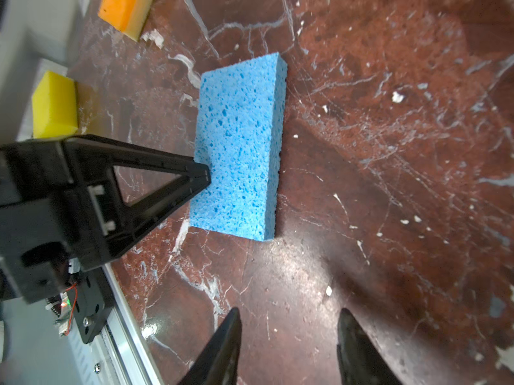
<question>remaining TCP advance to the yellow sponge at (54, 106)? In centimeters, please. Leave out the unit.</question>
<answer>27.3</answer>
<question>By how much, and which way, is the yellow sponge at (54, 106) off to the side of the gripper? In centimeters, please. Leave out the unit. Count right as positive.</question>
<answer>-32.9</answer>
